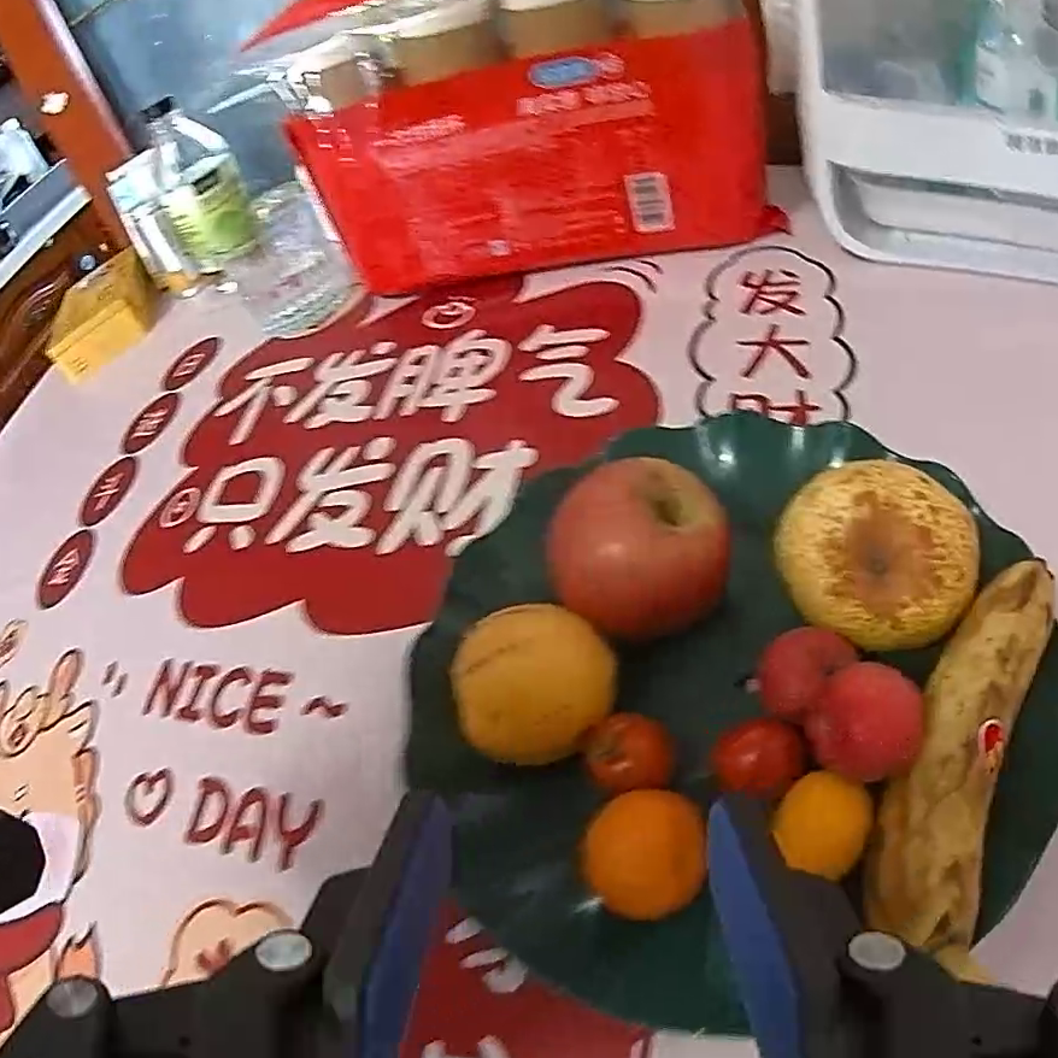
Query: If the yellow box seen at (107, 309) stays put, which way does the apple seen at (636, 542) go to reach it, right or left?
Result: Left
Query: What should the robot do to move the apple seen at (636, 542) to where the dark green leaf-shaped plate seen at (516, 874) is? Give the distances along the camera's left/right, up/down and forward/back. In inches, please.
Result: 1.5 inches to the left, 4.2 inches down, 0.4 inches back
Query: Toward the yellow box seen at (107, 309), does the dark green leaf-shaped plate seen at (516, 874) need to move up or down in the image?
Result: Up
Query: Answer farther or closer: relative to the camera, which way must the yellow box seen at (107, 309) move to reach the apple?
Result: Closer
